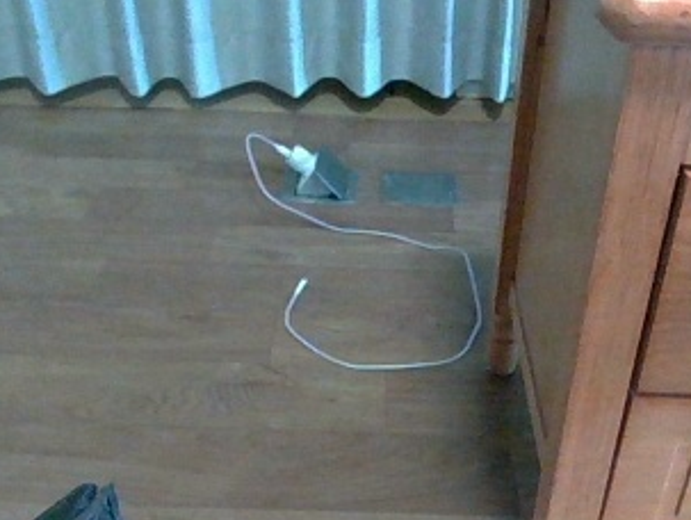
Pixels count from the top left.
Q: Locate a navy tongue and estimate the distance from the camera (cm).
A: not in this picture
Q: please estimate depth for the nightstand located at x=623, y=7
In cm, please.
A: ~42.5 centimetres
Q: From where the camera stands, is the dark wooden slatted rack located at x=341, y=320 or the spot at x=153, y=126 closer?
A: not in this picture
